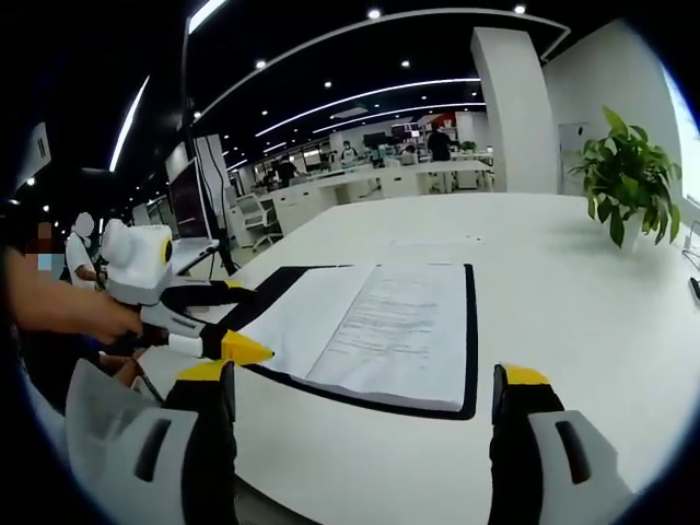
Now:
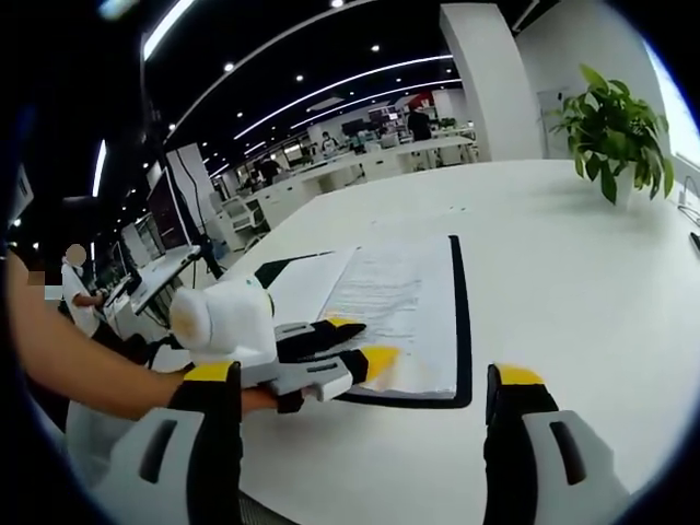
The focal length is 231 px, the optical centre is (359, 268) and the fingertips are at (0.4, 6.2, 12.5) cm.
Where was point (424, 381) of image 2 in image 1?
[435, 391]
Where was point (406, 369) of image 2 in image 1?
[419, 380]
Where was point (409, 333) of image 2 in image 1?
[424, 349]
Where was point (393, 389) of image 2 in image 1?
[406, 398]
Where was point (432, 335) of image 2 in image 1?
[444, 353]
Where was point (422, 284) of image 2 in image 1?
[438, 308]
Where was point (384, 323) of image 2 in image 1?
[401, 339]
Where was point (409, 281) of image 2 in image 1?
[425, 303]
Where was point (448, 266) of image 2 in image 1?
[462, 292]
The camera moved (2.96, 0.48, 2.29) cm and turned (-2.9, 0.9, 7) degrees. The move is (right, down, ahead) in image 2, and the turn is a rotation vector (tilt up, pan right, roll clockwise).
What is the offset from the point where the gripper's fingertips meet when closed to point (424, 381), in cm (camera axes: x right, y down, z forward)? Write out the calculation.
In image 1: (435, 391)
Lens distortion: too large to triangulate
Depth ~ 18.3 cm
Right of the camera ~ 5.8 cm
Down from the camera ~ 10.0 cm
Offset = (right, down, depth) - fingertips = (5.8, 10.0, 18.3) - (0.4, 6.2, 12.5) = (5.4, 3.8, 5.8) cm
If I closed now, would that point be between the fingertips? no
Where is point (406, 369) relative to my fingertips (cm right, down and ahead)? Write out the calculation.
In image 1: (419, 380)
Lens distortion: too large to triangulate
Depth ~ 20.1 cm
Right of the camera ~ 4.4 cm
Down from the camera ~ 9.5 cm
Offset = (right, down, depth) - fingertips = (4.4, 9.5, 20.1) - (0.4, 6.2, 12.5) = (4.0, 3.3, 7.6) cm
If I closed now, would that point be between the fingertips? no
